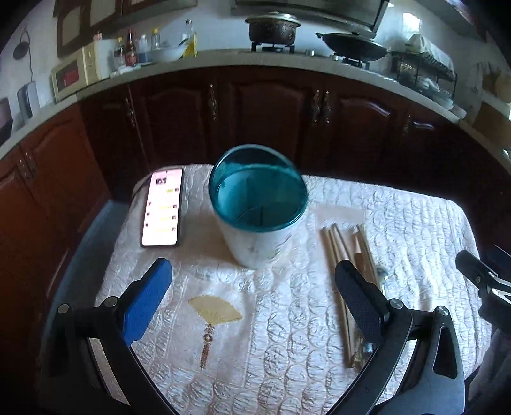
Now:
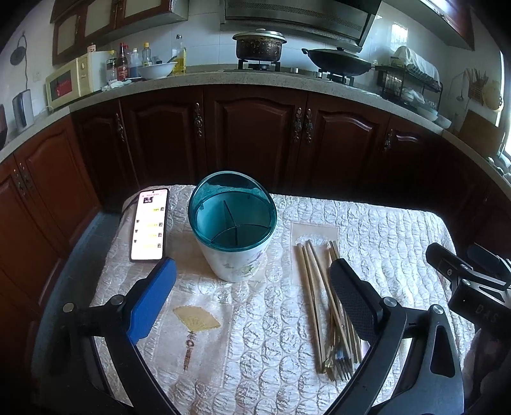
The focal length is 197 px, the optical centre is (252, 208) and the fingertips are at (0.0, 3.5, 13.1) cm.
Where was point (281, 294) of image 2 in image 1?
[308, 281]
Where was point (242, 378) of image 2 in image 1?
[265, 375]
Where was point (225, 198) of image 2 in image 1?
[249, 175]
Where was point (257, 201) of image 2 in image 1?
[285, 178]
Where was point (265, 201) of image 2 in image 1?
[294, 179]
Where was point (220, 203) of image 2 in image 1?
[244, 181]
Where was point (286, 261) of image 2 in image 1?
[312, 246]
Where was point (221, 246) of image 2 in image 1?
[247, 226]
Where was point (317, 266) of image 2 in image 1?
[345, 251]
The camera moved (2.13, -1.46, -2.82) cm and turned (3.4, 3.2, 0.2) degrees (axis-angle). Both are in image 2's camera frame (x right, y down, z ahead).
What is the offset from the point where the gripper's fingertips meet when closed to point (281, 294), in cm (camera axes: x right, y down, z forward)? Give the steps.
Match in image 1: (308, 281)
Lens distortion: too large to triangulate
Depth ≈ 29.5 cm
Right of the camera ≈ 4.6 cm
Down from the camera ≈ 13.7 cm
Offset = (right, down, depth) - fingertips = (4.6, 13.7, 29.5) - (0.0, 3.5, 13.1) = (4.6, 10.2, 16.4) cm
Would closing now pinch that exact spot? no
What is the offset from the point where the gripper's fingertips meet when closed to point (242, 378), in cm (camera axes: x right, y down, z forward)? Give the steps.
Match in image 1: (265, 375)
Lens distortion: too large to triangulate
Depth ≈ 18.9 cm
Right of the camera ≈ -1.4 cm
Down from the camera ≈ 22.4 cm
Offset = (right, down, depth) - fingertips = (-1.4, 22.4, 18.9) - (0.0, 3.5, 13.1) = (-1.4, 18.9, 5.8) cm
Would closing now pinch that exact spot? no
